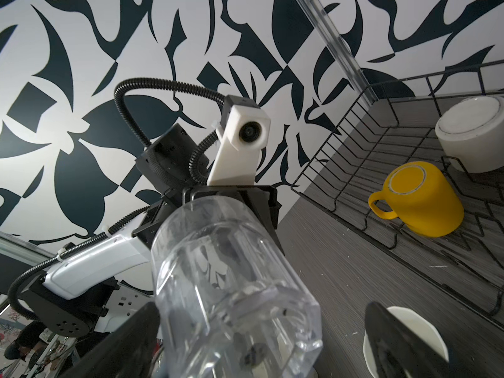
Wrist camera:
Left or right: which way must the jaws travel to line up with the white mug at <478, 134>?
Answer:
Right.
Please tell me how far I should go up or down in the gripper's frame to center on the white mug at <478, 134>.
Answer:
Up 21 millimetres.
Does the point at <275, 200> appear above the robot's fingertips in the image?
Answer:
Yes.
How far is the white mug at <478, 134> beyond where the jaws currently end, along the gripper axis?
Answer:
237 millimetres.
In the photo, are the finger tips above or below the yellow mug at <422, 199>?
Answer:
Below.
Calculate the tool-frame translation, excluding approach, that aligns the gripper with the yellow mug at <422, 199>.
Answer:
Right 216 millimetres and down 53 millimetres.
